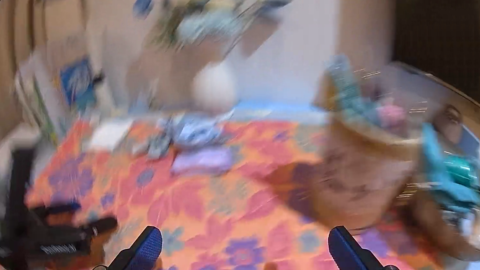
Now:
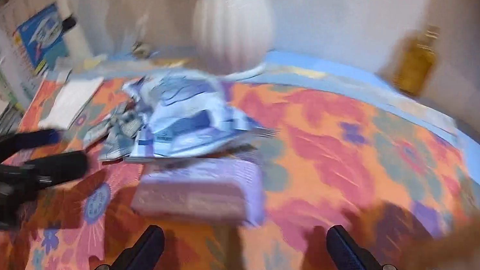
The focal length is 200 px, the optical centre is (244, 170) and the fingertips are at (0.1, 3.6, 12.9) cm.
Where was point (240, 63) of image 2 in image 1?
[219, 112]
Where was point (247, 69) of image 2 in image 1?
[223, 115]
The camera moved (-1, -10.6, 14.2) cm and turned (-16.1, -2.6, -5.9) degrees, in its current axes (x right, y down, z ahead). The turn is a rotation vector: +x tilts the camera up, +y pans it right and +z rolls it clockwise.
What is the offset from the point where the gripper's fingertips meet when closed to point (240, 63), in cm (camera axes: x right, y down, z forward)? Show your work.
In image 1: (219, 112)
Lens distortion: too large to triangulate
Depth by eye ≈ 18.8 cm
Right of the camera ≈ -0.4 cm
Down from the camera ≈ -11.2 cm
Offset = (right, down, depth) - fingertips = (-0.4, -11.2, 18.8) - (0.1, 3.6, 12.9) = (-0.5, -14.8, 5.9) cm
Between the fingers? no
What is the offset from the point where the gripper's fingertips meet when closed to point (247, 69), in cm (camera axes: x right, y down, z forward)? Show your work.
In image 1: (223, 115)
Lens distortion: too large to triangulate
Depth by eye ≈ 20.0 cm
Right of the camera ≈ 0.3 cm
Down from the camera ≈ -11.2 cm
Offset = (right, down, depth) - fingertips = (0.3, -11.2, 20.0) - (0.1, 3.6, 12.9) = (0.2, -14.8, 7.1) cm
Between the fingers? no
